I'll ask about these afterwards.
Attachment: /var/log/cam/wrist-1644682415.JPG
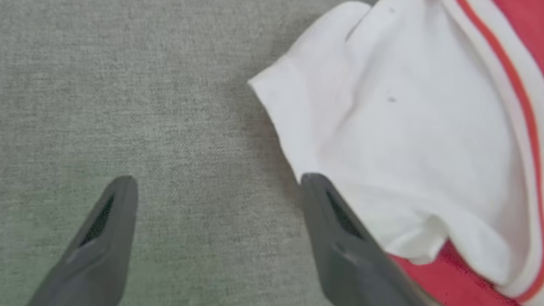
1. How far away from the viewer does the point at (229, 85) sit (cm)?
19.4 cm
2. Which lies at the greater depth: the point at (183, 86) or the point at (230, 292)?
the point at (183, 86)
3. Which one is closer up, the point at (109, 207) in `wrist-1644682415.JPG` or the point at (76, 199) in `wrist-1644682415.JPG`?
the point at (109, 207) in `wrist-1644682415.JPG`
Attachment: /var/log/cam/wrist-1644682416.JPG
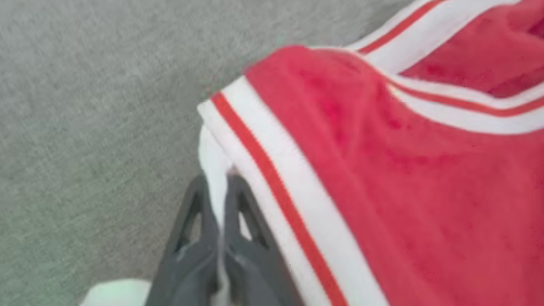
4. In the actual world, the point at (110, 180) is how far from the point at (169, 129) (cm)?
3.4 cm
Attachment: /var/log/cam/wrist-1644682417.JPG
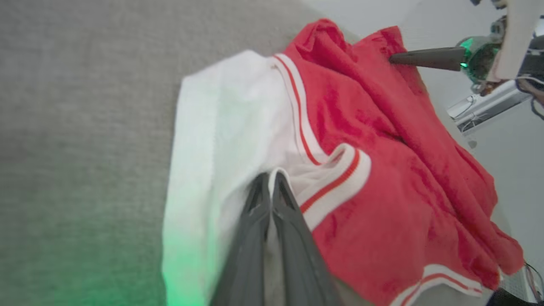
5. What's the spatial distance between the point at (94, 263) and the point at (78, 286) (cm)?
0.8 cm
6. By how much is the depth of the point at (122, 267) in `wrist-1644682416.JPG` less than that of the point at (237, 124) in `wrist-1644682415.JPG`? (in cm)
2.7 cm
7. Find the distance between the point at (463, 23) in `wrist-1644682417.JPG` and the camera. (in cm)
63.2 cm
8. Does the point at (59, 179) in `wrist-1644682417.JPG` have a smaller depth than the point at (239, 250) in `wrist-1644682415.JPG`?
yes
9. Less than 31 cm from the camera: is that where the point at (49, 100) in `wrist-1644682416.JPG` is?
yes
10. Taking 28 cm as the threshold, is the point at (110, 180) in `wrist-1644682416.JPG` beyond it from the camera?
no
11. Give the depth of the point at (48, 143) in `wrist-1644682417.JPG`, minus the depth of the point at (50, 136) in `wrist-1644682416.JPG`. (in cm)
-8.2 cm
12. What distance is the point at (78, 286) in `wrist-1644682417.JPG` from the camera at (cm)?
7.1 cm
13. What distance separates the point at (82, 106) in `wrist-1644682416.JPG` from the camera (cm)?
17.5 cm
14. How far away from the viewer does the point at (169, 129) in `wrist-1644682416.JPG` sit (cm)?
18.3 cm
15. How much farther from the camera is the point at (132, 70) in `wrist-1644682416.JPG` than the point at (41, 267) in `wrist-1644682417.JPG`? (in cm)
11.4 cm
